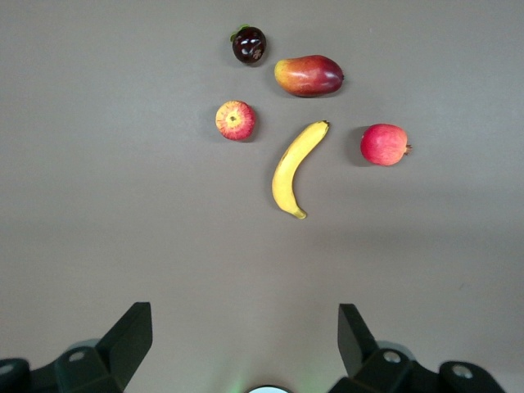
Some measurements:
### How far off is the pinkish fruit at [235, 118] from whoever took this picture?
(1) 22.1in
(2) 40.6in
(1) 22.1in

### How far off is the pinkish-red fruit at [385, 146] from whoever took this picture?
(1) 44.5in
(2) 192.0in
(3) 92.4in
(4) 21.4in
(4) 21.4in

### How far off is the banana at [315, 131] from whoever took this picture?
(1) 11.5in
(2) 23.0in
(2) 23.0in

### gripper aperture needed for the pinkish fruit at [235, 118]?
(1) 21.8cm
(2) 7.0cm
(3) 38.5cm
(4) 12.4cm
(2) 7.0cm

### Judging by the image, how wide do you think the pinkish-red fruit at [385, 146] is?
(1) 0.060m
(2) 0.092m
(2) 0.092m

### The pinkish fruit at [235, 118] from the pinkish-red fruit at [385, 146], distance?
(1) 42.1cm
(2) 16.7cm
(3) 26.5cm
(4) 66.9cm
(3) 26.5cm

